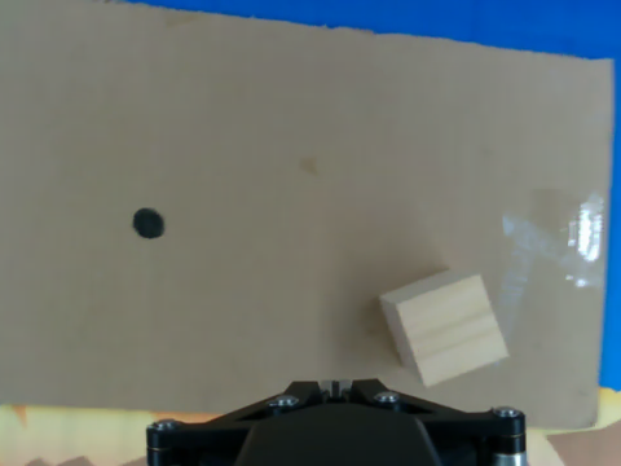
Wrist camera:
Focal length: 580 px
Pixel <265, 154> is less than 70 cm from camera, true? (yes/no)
Yes.
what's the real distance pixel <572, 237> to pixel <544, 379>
11.4 cm.
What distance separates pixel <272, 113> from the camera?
43.7 cm.
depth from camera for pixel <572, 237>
45.4 cm.
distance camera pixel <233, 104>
43.5 cm.
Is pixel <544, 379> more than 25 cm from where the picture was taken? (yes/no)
Yes.
